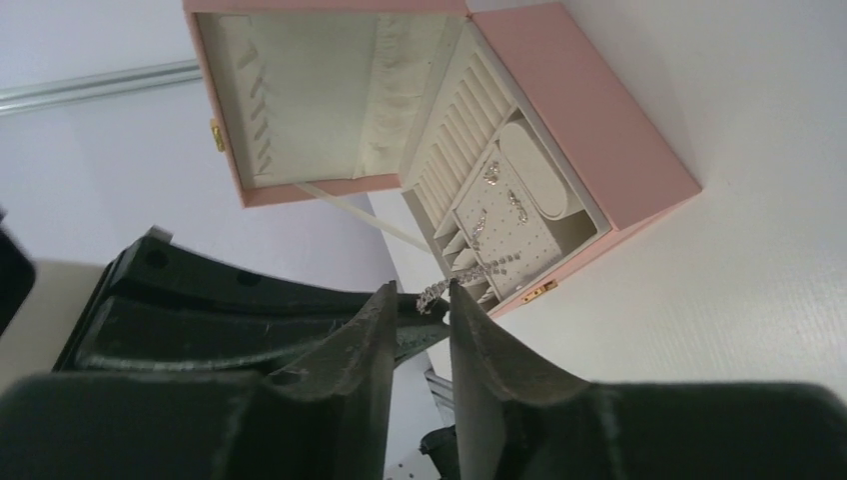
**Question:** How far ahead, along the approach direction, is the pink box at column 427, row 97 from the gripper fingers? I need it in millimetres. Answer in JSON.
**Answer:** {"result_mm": 233}

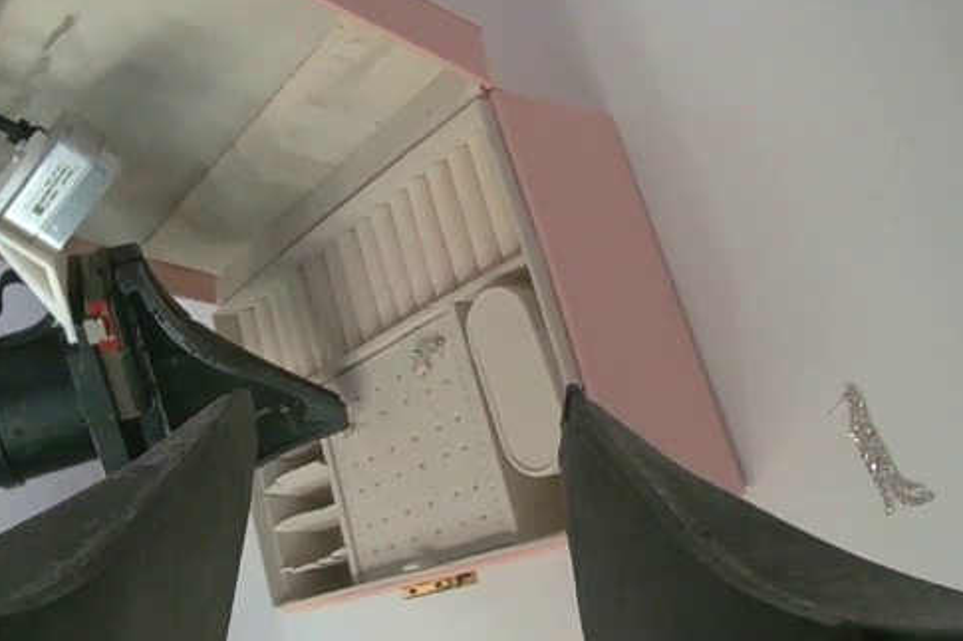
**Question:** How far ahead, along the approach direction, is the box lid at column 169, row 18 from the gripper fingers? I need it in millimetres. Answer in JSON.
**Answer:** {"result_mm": 192}

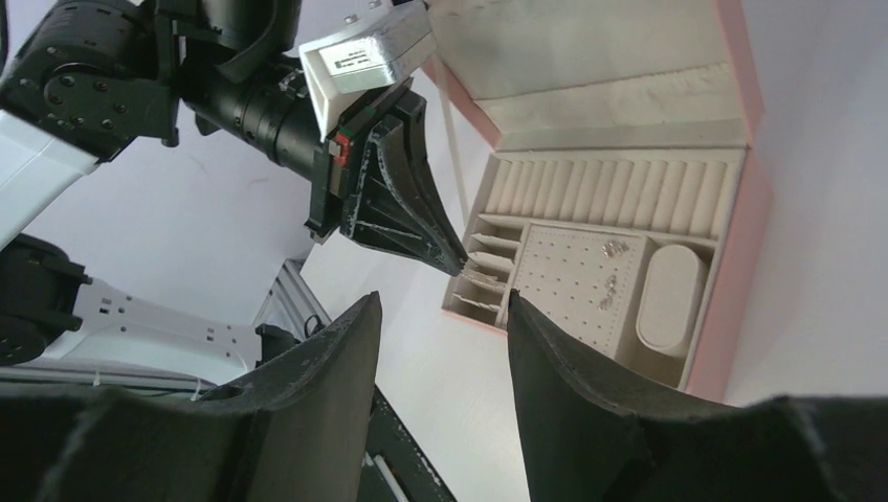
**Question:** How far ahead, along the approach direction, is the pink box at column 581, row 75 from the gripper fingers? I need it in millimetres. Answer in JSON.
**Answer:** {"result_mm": 227}

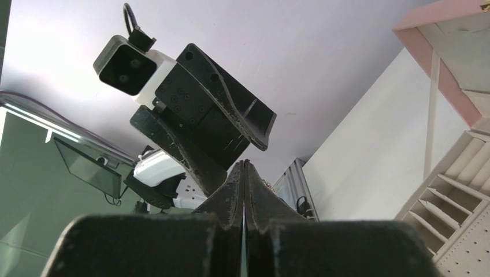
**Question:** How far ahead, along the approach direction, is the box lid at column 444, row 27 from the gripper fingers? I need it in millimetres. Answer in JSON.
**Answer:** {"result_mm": 143}

